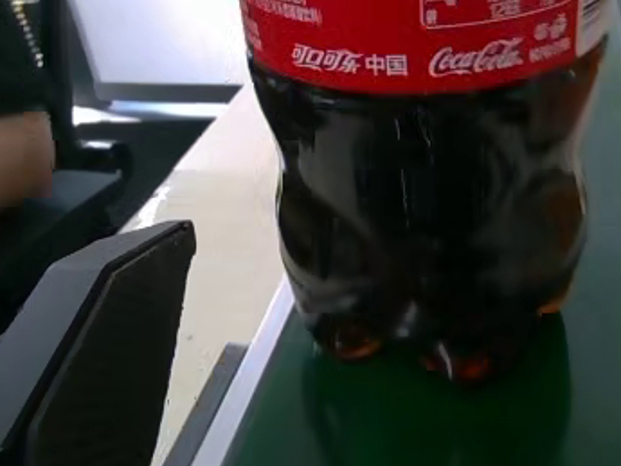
### What's the distance to the spot at pixel <355, 337> from the camera position? I need it in m.
Its depth is about 0.147 m.

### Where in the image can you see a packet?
I can't see the packet here.

### Which has the larger distance to the camera, the spot at pixel <44, 303> or the spot at pixel <350, 315>?
I'd go with the spot at pixel <350, 315>.

### Give a pixel on the bottle, and its distance along the optical axis in m.
<423, 44>, 0.100 m

